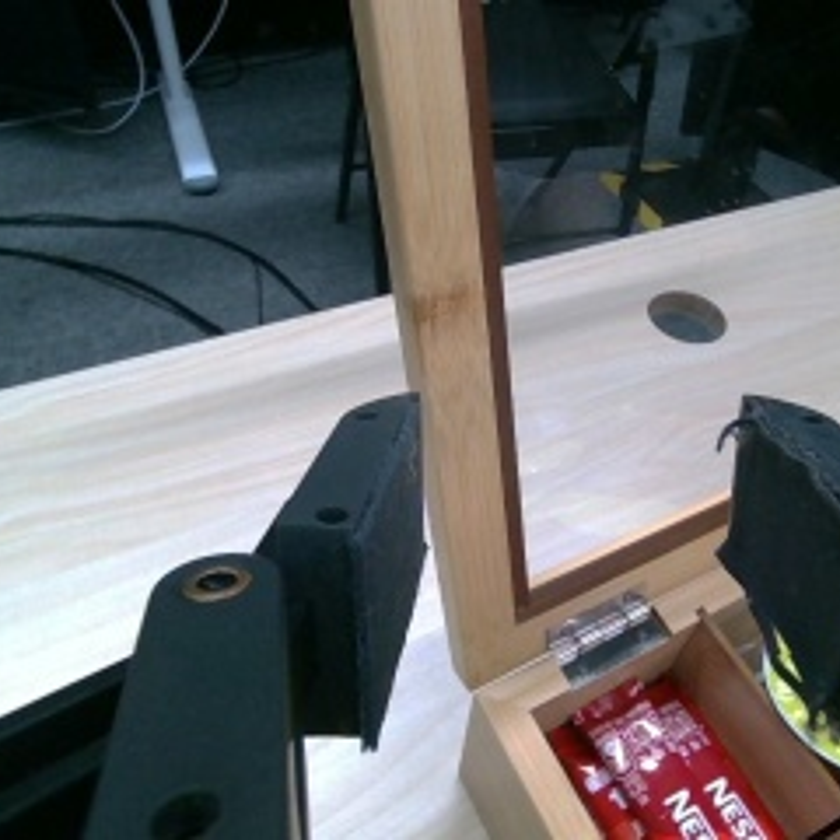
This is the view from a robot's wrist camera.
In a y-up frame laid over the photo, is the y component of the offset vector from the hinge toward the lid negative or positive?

positive

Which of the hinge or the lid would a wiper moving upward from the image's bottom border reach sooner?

the hinge

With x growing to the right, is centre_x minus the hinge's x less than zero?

yes

